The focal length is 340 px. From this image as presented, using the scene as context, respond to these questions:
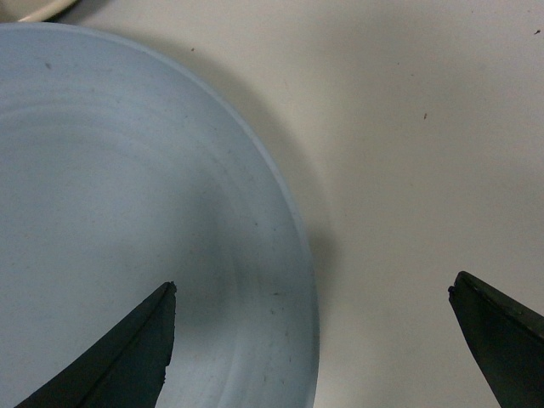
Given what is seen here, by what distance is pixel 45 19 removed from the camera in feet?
0.478

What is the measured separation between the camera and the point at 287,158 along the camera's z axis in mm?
152

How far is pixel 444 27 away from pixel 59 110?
7.11 inches

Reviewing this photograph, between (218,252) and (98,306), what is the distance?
0.054 meters

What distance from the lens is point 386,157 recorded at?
0.496 ft

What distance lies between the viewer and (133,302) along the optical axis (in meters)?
0.137

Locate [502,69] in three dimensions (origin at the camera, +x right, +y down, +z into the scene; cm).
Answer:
(10.7, -6.4, 15.5)

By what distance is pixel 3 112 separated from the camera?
0.148 meters

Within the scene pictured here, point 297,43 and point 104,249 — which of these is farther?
point 297,43

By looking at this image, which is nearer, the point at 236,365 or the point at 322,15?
the point at 236,365

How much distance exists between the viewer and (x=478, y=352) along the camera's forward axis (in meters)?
0.087

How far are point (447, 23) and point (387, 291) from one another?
5.12 inches

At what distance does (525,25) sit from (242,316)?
7.28 inches

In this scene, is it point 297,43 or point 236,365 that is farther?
point 297,43

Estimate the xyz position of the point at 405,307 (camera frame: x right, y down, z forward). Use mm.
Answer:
(55, 41, 140)

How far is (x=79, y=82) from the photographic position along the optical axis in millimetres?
141

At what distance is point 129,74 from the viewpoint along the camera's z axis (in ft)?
0.446

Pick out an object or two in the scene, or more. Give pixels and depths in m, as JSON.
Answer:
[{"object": "blue plate", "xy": [128, 212], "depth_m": 0.142}]
